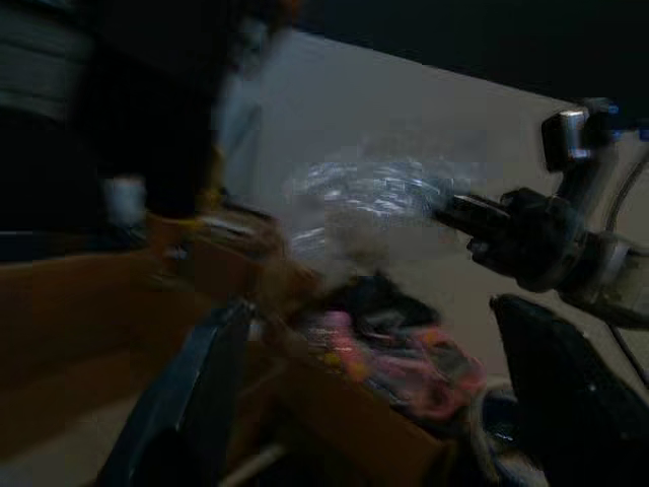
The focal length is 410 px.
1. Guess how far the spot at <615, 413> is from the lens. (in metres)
Approximately 0.067 m
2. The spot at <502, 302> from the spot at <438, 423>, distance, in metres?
Approximately 0.824 m
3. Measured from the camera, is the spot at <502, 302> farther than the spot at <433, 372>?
No
